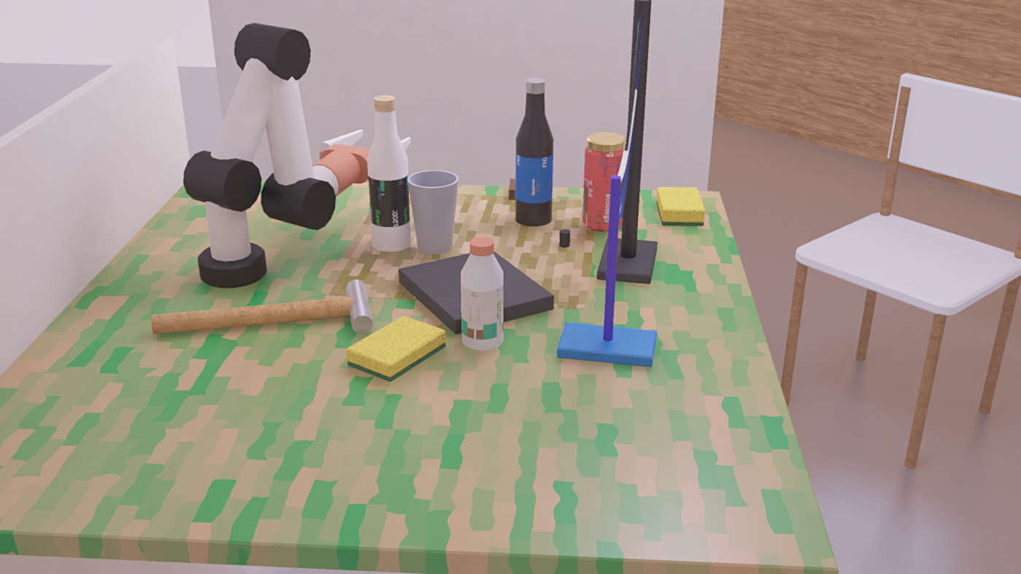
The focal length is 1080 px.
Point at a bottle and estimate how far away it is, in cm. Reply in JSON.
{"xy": [482, 297], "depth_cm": 133.0}
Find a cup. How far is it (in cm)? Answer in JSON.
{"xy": [434, 209], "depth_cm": 158.7}
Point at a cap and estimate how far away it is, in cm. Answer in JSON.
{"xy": [564, 238], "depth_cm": 164.5}
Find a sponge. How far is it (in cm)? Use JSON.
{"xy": [396, 348], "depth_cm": 131.6}
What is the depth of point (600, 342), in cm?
135.0
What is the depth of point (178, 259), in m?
1.607
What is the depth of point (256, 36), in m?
1.491
